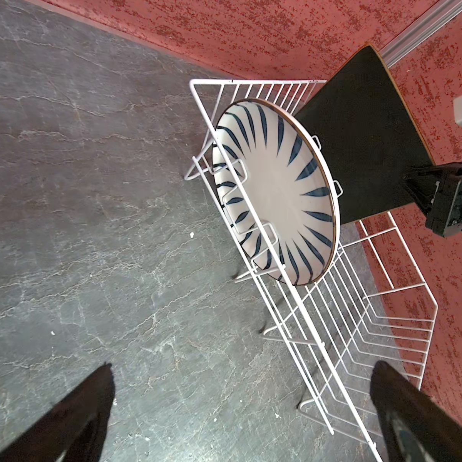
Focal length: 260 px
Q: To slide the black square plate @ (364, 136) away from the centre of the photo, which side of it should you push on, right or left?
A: left
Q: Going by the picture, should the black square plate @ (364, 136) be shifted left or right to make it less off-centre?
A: left
